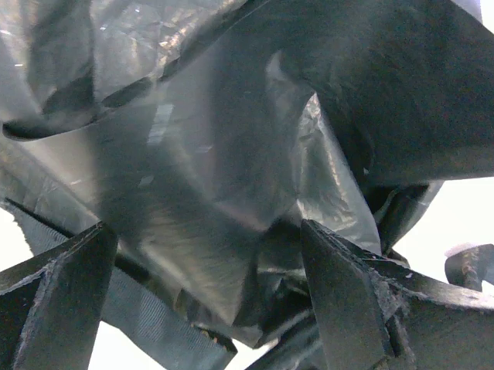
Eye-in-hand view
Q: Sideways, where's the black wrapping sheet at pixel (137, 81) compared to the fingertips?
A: left 0.8in
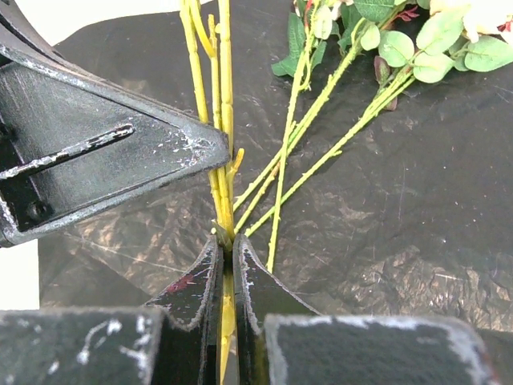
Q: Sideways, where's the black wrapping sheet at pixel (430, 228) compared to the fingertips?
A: right 7.0in
